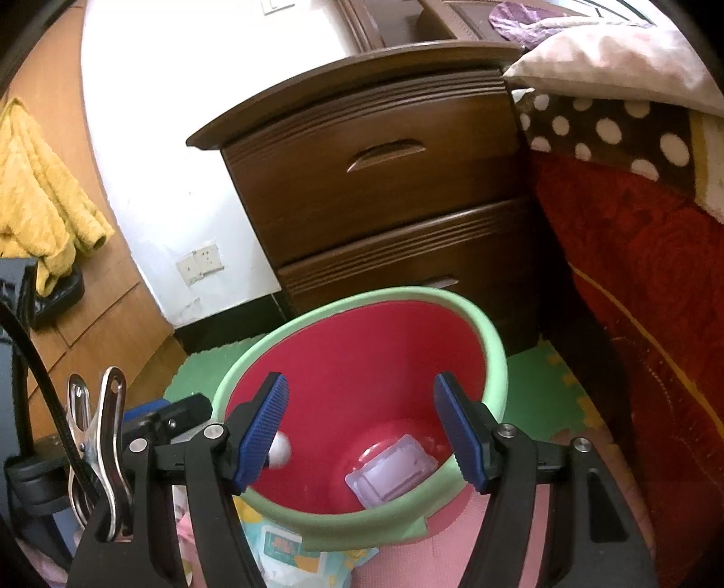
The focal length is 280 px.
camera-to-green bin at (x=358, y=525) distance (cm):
11.4
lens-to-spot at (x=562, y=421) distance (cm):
31.9
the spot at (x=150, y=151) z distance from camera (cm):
56.6
